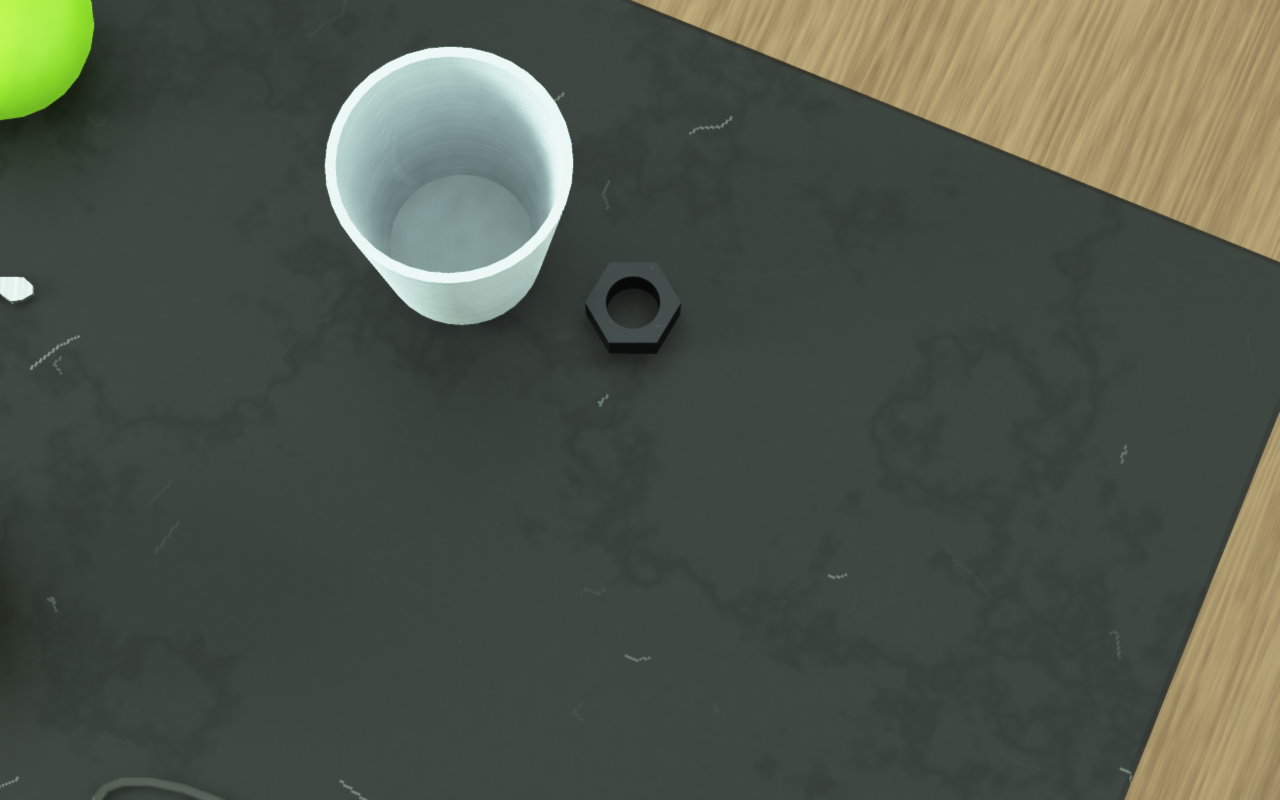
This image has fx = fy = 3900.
Question: How far away does the cup at pixel (451,179) sit from the point where this was shot?
Answer: Roughly 1.23 m

Question: i need the depth for the nut at pixel (620,282)
Answer: Roughly 1.21 m

Question: what depth is the spot at pixel (851,662) at
Answer: Roughly 1.19 m

Question: Checking: how far is the spot at pixel (345,424) from my camera right now?
Answer: Roughly 1.21 m

Question: Find the distance between the spot at pixel (606,307) and the camera.
Answer: Roughly 1.22 m

Question: How far from the camera would you say the spot at pixel (918,258) is?
Answer: Roughly 1.22 m

Question: Which one is less deep in the scene, the spot at pixel (1184,195) or the spot at pixel (509,247)?
Answer: The spot at pixel (509,247)

Question: distance from the nut at pixel (620,282) to the spot at pixel (1036,351)?
Answer: Roughly 0.13 m

